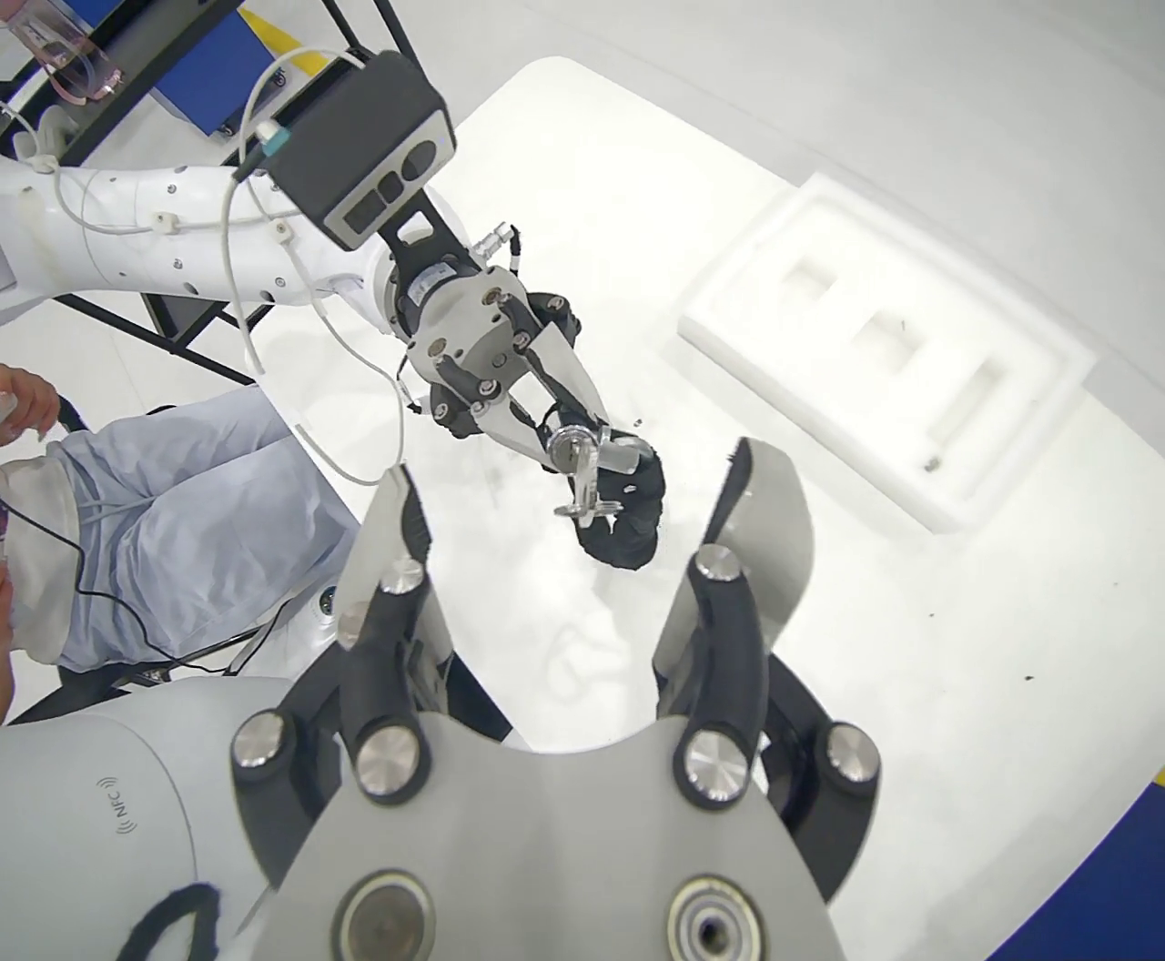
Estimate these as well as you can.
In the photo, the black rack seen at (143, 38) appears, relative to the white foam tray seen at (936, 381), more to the left.
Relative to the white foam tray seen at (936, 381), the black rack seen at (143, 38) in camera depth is farther.
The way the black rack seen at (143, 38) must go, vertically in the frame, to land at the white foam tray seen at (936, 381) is down.
